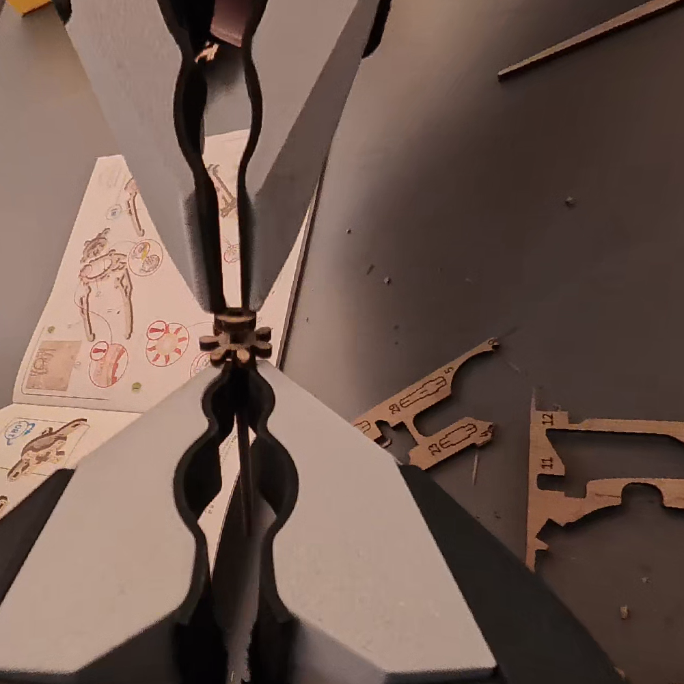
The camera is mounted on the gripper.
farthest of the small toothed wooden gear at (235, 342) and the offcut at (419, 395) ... offcut
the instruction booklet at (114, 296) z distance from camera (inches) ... 10
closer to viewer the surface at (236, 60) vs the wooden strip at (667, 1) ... wooden strip at (667, 1)
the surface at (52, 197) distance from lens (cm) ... 32
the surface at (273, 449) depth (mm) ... 98
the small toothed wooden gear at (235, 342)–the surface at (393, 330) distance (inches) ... 4
